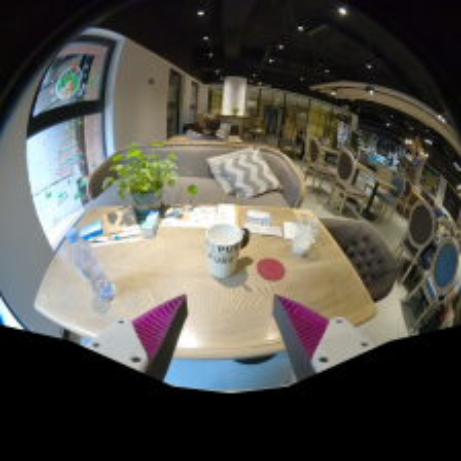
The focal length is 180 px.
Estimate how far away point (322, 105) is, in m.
4.648
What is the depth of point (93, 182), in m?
1.110
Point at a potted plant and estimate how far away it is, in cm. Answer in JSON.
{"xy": [147, 175], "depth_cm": 57.1}
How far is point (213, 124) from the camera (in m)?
1.582
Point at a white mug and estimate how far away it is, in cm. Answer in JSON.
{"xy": [225, 258], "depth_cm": 43.3}
